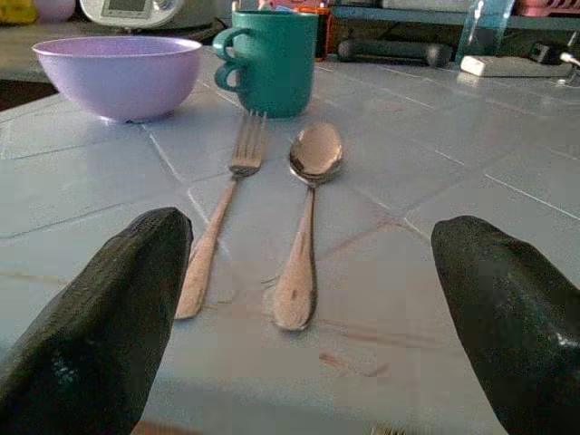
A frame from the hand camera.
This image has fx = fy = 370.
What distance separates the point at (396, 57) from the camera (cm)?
64.5 cm.
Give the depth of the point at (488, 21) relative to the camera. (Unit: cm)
63.1 cm.
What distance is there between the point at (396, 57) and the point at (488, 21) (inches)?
6.6 in.
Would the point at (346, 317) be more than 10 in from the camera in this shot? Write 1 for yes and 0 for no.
0
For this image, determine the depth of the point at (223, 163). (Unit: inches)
10.7 in.
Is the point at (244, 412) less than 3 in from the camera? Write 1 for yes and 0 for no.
0
